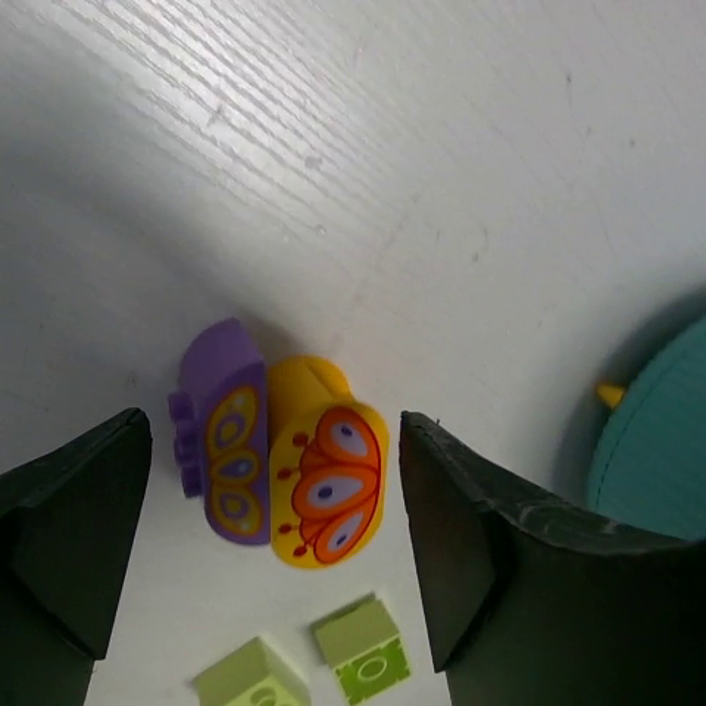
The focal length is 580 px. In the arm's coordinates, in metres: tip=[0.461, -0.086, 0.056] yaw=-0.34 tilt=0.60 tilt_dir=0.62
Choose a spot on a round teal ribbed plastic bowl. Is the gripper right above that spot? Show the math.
Round teal ribbed plastic bowl: pixel (684, 452)
Going straight down, the gripper lands at: (262, 408)
Offset right in the image ≈ 0.145 m
Offset up in the image ≈ -0.035 m
Image right, in the arm's axes = (cos(yaw), sin(yaw)) = (cos(-0.34), sin(-0.34)) = (0.943, -0.333)
Image up, in the arm's axes = (-sin(yaw), cos(yaw)) = (0.333, 0.943)
Move = offset right * image right + offset up * image up = 0.145 * (0.943, -0.333) + (-0.035) * (0.333, 0.943) = (0.125, -0.081) m
Target = tip + move = (0.461, -0.086) + (0.125, -0.081) = (0.586, -0.167) m
Distance to move = sqrt(0.125^2 + (-0.081)^2) = 0.149 m
Lined up (within 0.02 m)? 0.149 >= 0.02, so no
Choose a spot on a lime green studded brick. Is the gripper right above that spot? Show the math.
Lime green studded brick: pixel (358, 639)
Going straight down, the gripper lands at: (262, 408)
Offset right in the image ≈ 0.043 m
Offset up in the image ≈ -0.125 m
Image right, in the arm's axes = (cos(yaw), sin(yaw)) = (cos(-0.34), sin(-0.34)) = (0.943, -0.333)
Image up, in the arm's axes = (-sin(yaw), cos(yaw)) = (0.333, 0.943)
Move = offset right * image right + offset up * image up = 0.043 * (0.943, -0.333) + (-0.125) * (0.333, 0.943) = (-0.001, -0.132) m
Target = tip + move = (0.461, -0.086) + (-0.001, -0.132) = (0.460, -0.218) m
Distance to move = sqrt((-0.001)^2 + (-0.132)^2) = 0.132 m
Lined up (within 0.02 m)? 0.132 >= 0.02, so no
